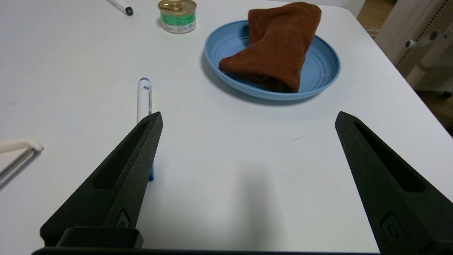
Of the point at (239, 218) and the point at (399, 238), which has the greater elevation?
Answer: the point at (399, 238)
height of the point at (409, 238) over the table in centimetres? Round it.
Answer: 14cm
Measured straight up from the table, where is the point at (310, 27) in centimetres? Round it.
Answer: 6cm
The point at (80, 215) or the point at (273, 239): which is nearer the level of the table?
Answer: the point at (273, 239)
